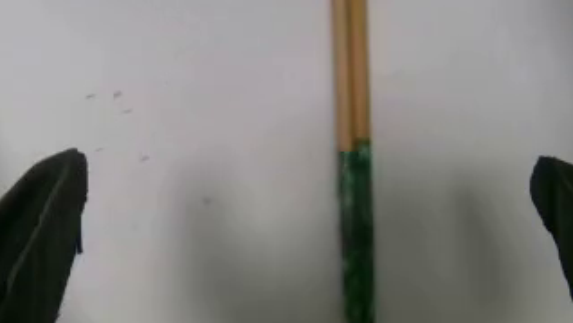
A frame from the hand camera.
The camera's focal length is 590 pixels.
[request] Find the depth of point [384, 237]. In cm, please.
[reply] approx. 23.5 cm
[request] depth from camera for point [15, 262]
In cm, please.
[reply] approx. 8.9 cm
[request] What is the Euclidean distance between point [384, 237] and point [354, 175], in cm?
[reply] approx. 2.8 cm
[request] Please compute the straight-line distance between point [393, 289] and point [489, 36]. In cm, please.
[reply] approx. 10.7 cm
